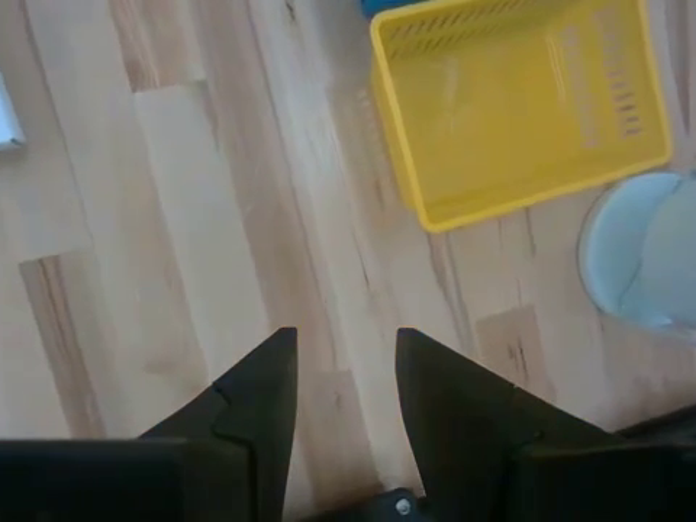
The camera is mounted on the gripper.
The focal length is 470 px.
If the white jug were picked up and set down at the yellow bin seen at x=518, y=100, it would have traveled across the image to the left.
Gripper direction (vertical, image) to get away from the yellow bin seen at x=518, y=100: down.
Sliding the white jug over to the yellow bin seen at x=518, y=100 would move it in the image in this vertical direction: up.
